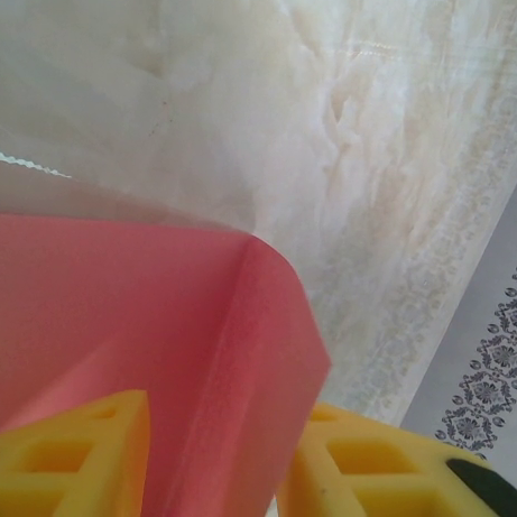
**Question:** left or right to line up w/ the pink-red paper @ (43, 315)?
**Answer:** left

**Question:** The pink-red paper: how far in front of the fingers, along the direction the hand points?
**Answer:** 0.9 cm

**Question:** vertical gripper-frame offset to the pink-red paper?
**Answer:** up by 1.8 cm

